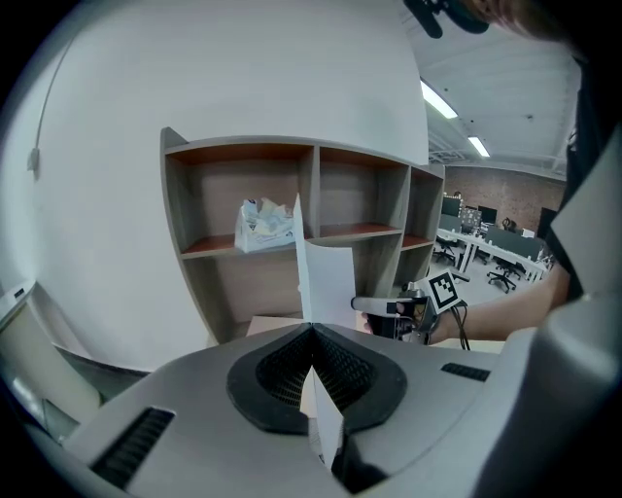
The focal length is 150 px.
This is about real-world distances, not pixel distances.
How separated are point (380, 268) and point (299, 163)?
48.1 centimetres

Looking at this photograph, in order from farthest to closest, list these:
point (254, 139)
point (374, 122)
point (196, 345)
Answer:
1. point (196, 345)
2. point (374, 122)
3. point (254, 139)

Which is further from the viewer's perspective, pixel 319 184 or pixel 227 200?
pixel 227 200

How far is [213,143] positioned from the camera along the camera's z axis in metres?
0.208

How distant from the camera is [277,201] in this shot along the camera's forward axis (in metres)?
0.412

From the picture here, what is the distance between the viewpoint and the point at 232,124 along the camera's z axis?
0.979 feet

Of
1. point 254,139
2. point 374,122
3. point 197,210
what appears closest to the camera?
point 254,139

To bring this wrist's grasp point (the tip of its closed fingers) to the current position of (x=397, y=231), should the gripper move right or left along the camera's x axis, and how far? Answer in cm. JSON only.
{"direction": "right", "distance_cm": 27.7}

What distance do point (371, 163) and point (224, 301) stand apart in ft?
2.180

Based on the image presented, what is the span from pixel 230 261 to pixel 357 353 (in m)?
0.440

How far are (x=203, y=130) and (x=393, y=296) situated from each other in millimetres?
952

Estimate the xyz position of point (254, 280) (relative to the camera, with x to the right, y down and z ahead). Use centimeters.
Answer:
(-18.4, 10.0, 46.5)

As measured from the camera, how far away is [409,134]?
46.8cm

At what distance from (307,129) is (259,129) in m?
0.139

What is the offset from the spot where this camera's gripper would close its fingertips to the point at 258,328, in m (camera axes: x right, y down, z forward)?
(-0.184, 0.214, 0.344)

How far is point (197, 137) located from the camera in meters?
0.279

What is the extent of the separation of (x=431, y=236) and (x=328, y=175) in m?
0.526

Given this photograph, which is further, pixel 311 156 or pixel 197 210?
pixel 197 210

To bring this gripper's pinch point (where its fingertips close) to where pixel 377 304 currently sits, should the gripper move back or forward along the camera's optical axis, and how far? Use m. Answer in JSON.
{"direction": "forward", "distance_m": 0.118}

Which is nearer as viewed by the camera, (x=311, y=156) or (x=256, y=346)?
(x=256, y=346)

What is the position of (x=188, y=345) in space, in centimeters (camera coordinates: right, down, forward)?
(-52.9, 41.6, 46.1)

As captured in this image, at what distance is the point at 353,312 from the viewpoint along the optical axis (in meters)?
0.261

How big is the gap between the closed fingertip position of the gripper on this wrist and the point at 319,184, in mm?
273

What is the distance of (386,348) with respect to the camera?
0.063 metres

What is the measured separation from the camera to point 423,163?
540 millimetres

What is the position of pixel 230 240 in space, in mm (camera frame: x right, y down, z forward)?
(-191, -24, 332)

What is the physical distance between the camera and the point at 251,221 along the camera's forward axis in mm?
269
